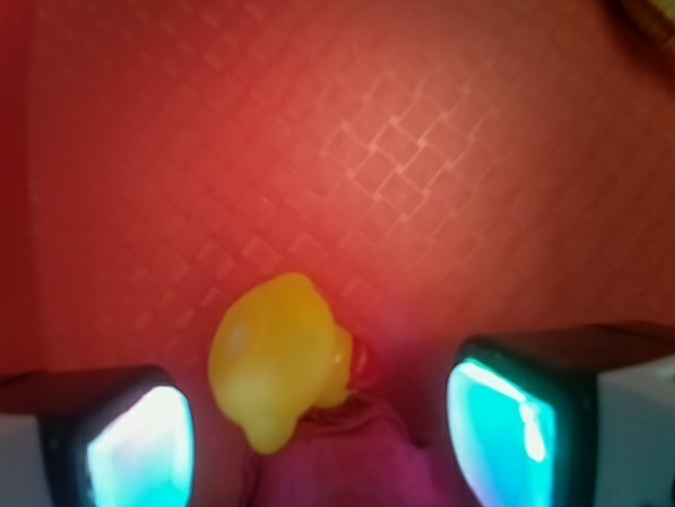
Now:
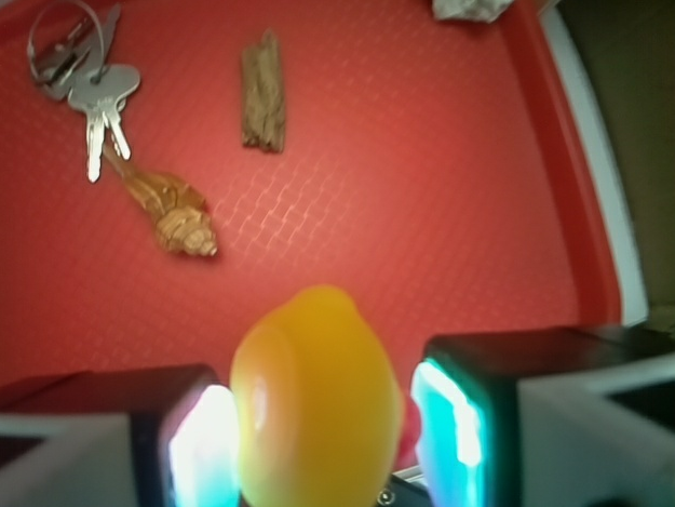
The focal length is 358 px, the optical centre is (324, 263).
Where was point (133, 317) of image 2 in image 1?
[557, 165]
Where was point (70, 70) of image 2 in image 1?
out of view
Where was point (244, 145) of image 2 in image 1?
out of view
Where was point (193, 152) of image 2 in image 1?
out of view
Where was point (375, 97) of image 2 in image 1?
out of view
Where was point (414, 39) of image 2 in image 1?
out of view
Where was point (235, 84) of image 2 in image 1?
out of view
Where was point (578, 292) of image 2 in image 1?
out of view
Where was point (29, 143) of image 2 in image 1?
out of view
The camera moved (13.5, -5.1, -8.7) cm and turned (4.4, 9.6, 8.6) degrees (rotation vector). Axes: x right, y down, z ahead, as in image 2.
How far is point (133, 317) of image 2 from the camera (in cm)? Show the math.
Same point in image 1: (557, 165)
Lens distortion: too large to triangulate
Depth by eye: about 17.8 cm
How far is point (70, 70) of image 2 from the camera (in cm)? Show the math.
Same point in image 1: out of view, so can't triangulate
Depth by eye: about 17.5 cm
